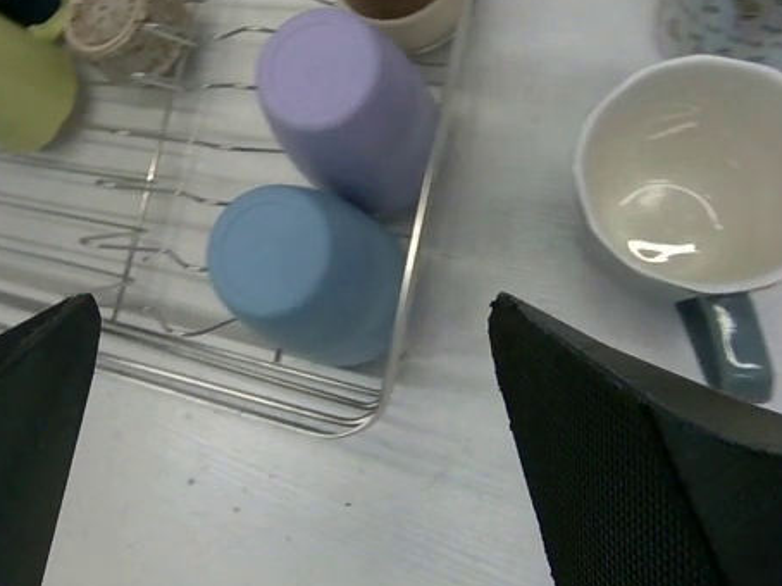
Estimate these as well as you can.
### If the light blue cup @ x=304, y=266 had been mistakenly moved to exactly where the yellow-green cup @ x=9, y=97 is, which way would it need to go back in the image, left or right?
Right

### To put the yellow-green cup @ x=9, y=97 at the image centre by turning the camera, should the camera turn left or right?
Left

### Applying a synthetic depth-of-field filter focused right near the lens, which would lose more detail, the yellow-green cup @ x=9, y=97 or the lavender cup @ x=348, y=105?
The yellow-green cup

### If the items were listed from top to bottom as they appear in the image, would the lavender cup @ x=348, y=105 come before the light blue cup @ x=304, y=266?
Yes

